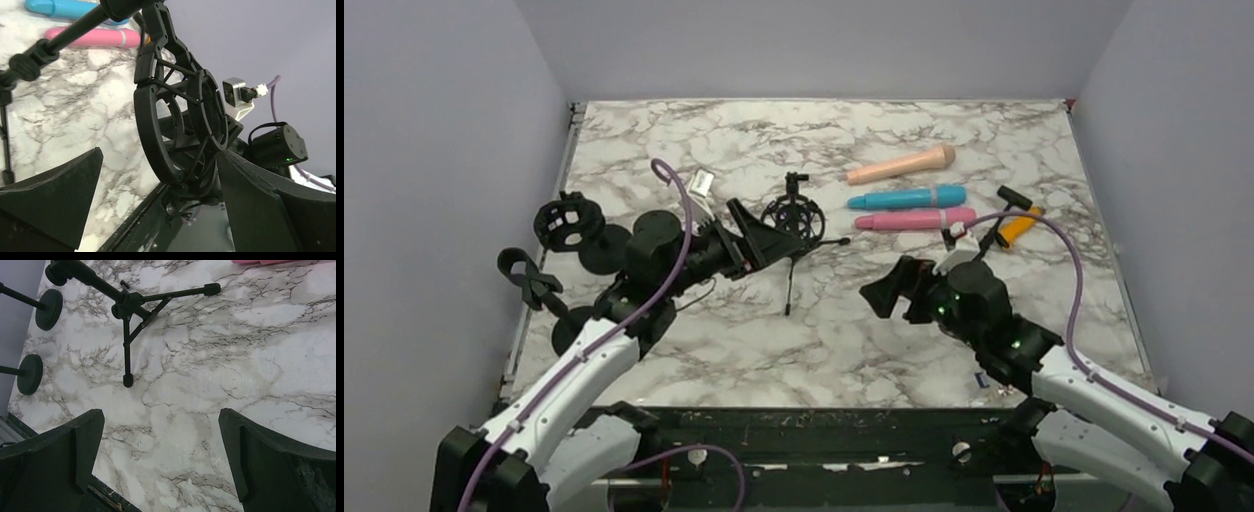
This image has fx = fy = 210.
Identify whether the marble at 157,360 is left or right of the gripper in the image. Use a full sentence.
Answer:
To center on the marble at 157,360, the arm must translate left.
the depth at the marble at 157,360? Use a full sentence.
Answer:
In camera coordinates, the marble at 157,360 has a depth of 31.6 centimeters.
